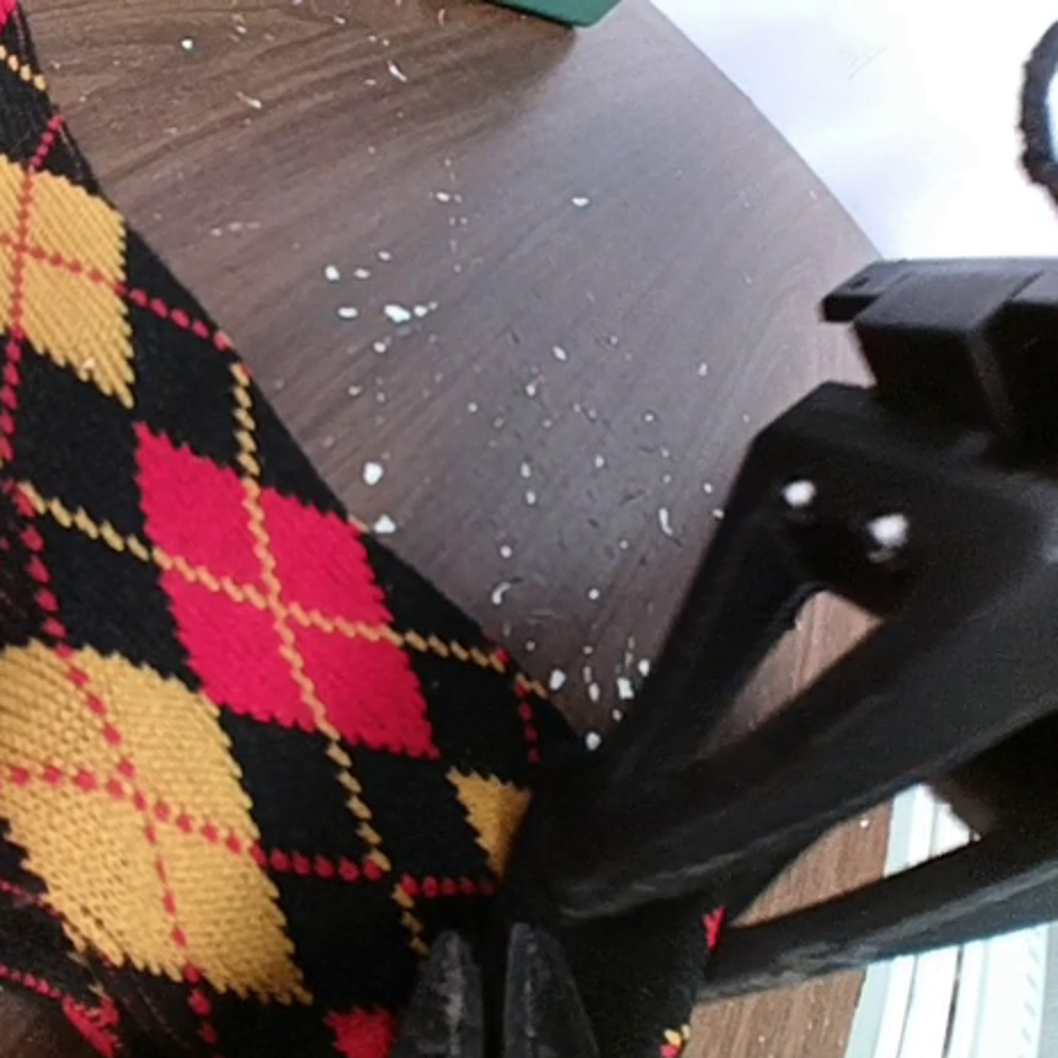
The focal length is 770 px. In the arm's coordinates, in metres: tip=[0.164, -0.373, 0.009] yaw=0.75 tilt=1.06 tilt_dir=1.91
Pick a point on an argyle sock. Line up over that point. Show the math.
Argyle sock: pixel (110, 732)
Where the gripper would land: (449, 960)
Offset right in the image ≈ -0.052 m
Offset up in the image ≈ 0.022 m
Image right, in the arm's axes = (cos(yaw), sin(yaw)) = (cos(0.75), sin(0.75)) = (0.732, 0.682)
Image up, in the arm's axes = (-sin(yaw), cos(yaw)) = (-0.682, 0.732)
Move = offset right × image right + offset up × image up = -0.052 × (0.732, 0.682) + 0.022 × (-0.682, 0.732) = (-0.053, -0.019) m
Target = tip + move = (0.164, -0.373) + (-0.053, -0.019) = (0.111, -0.392) m
Length of the move = √((-0.053)² + (-0.019)²) = 0.056 m
Already lined up (within 0.02 m)? 0.056 ≥ 0.02, so no
